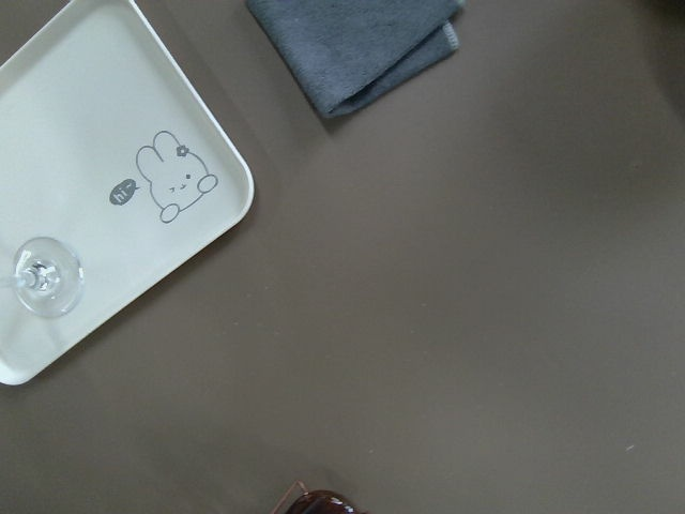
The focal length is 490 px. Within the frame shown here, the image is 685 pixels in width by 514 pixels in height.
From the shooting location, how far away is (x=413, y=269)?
1.240 ft

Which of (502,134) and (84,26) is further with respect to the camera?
(84,26)

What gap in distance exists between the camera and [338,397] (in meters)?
0.40

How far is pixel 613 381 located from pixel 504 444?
0.09 metres

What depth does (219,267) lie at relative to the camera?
405mm

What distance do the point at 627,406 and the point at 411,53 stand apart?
0.30 meters

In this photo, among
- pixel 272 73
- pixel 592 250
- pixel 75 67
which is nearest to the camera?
pixel 592 250

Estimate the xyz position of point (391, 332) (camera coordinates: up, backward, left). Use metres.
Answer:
(-0.060, -0.386, -0.037)

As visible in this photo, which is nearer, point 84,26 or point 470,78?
point 470,78

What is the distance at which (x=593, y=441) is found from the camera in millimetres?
367

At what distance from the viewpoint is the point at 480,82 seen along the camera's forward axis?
1.172ft

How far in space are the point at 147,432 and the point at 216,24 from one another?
0.34 m

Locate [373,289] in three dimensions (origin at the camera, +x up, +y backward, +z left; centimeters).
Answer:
(-2.7, -38.5, -2.3)

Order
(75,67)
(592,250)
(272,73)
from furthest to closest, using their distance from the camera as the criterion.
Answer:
1. (75,67)
2. (272,73)
3. (592,250)

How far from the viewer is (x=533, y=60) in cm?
35.0

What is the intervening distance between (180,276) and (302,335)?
0.373 feet

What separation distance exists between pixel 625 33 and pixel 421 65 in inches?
5.49

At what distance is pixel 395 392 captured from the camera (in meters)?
0.39

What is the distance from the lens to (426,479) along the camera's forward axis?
0.39 meters

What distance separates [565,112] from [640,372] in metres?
0.19

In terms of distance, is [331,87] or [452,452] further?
[452,452]

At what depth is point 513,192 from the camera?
36.0 centimetres

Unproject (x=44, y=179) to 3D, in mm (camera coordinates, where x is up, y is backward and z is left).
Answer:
(65, -423, 257)
